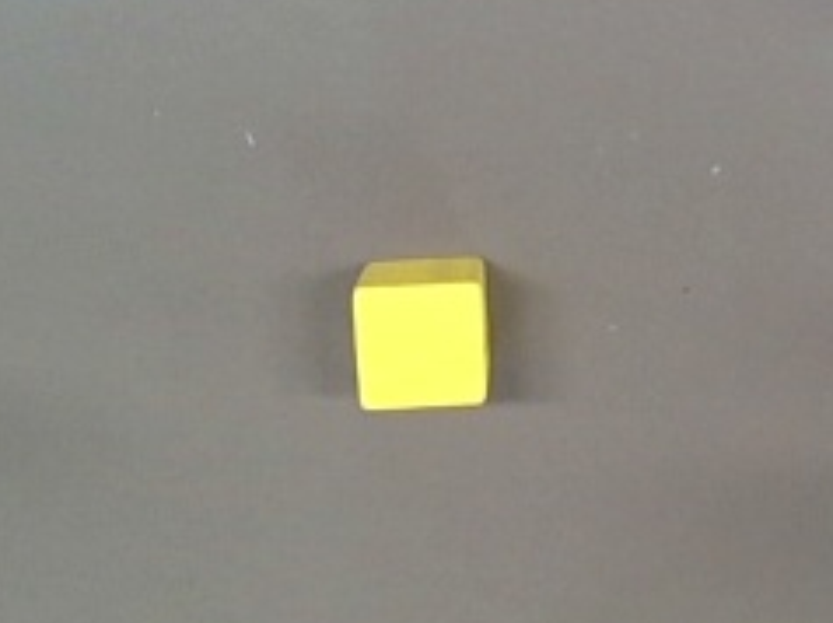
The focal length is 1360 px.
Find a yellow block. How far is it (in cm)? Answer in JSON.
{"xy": [421, 313], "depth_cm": 51.9}
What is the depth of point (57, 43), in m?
0.545
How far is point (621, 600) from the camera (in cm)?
59.8
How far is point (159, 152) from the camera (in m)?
0.555
